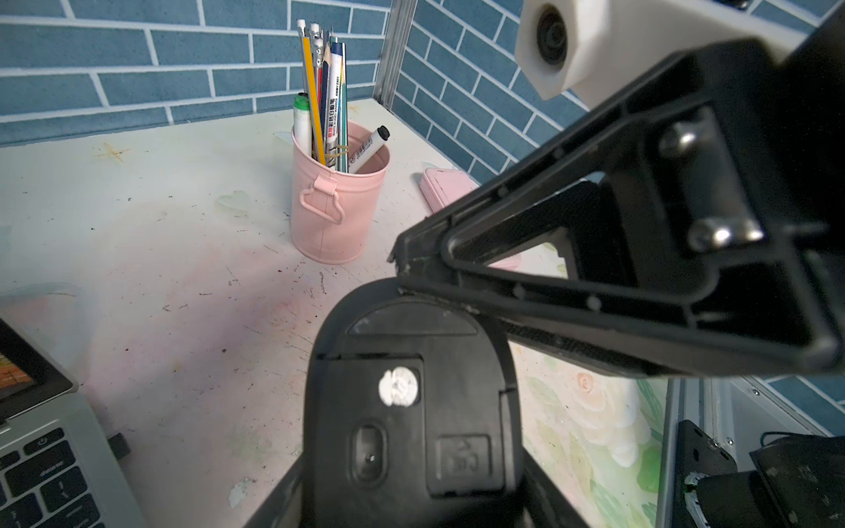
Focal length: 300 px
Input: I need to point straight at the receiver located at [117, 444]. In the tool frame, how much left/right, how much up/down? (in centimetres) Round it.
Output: left: 20 and down: 9
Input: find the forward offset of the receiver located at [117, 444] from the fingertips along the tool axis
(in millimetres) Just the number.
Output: 68
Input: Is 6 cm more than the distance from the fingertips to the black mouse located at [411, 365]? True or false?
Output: True.
